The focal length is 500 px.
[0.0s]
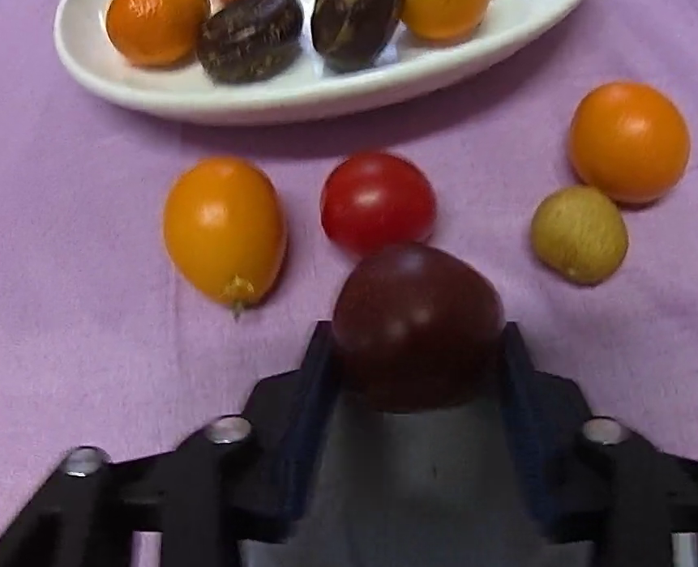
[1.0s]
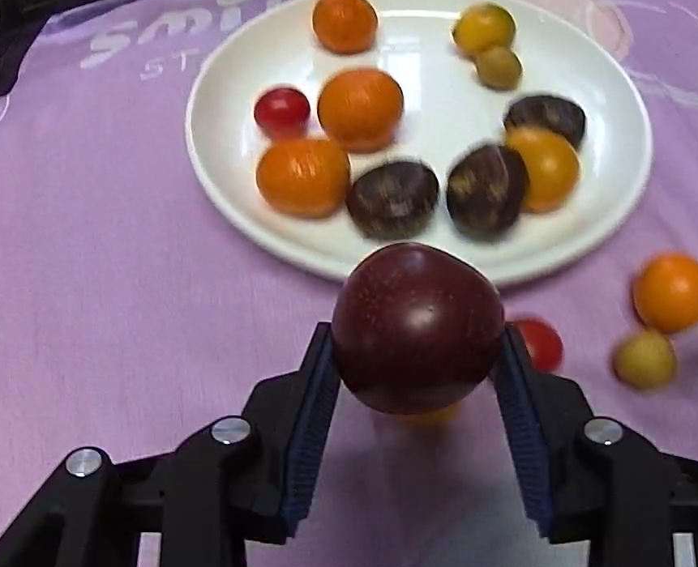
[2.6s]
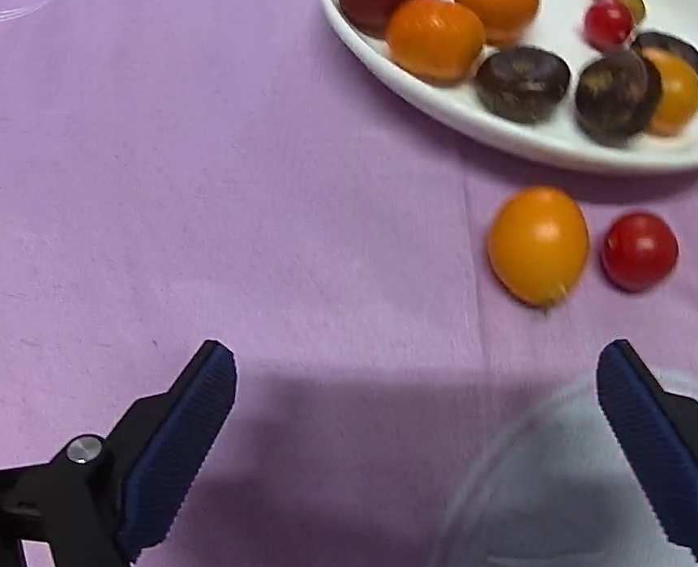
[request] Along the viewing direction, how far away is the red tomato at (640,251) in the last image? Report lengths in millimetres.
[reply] 154 mm
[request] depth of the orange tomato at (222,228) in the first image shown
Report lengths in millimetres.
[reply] 122 mm
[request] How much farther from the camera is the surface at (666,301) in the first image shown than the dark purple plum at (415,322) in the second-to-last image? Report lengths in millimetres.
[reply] 24 mm
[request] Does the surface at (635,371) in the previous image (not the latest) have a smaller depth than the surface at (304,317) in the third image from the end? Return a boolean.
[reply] false
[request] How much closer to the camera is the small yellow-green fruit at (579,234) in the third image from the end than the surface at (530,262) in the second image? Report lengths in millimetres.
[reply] 67 mm
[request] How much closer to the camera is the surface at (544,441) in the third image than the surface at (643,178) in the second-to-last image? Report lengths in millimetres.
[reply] 56 mm
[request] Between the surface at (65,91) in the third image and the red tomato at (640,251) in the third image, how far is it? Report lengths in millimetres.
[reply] 277 mm
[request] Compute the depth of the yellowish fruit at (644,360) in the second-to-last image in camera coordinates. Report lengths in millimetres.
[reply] 178 mm
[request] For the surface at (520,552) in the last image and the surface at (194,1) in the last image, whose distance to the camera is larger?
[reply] the surface at (194,1) in the last image
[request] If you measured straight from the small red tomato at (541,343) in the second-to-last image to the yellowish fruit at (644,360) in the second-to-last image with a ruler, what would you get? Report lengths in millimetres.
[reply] 48 mm
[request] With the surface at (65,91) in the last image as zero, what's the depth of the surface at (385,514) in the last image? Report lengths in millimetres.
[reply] -80 mm
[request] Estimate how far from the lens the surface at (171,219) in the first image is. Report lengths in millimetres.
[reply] 126 mm
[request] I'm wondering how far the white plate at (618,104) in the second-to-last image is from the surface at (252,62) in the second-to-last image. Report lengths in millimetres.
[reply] 226 mm
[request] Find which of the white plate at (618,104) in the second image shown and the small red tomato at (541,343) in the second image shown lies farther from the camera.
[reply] the white plate
